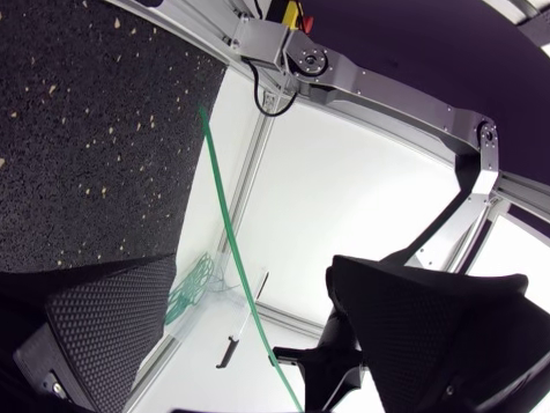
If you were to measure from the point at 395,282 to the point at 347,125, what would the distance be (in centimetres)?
71.2

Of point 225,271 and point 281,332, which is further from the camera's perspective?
point 281,332

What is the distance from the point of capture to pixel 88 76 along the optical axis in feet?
0.444

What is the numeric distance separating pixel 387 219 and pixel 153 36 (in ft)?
2.521

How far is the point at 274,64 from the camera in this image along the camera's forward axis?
304 mm

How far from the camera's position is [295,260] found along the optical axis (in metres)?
0.853

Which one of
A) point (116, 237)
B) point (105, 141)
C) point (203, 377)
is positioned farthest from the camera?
point (203, 377)

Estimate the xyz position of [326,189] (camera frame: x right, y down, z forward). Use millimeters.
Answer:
(153, -50, 770)

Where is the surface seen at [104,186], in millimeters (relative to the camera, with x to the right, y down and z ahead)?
(-156, -16, 205)

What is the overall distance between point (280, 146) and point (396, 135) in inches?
13.55

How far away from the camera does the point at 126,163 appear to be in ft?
0.741

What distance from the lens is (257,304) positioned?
904 mm

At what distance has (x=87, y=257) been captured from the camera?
20.8cm

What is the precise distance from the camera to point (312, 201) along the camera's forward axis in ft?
2.586

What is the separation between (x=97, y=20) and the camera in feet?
0.374

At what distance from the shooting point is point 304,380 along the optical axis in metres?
0.231

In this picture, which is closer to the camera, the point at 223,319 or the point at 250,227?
the point at 223,319

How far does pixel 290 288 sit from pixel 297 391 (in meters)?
0.362

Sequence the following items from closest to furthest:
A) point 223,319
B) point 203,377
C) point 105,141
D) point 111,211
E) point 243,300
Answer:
point 105,141
point 111,211
point 223,319
point 243,300
point 203,377

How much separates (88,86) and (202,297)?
461mm

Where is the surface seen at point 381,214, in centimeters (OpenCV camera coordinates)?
(33.0, 2.7, 76.5)

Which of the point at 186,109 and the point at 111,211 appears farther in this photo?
the point at 186,109

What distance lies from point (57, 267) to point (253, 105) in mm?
553
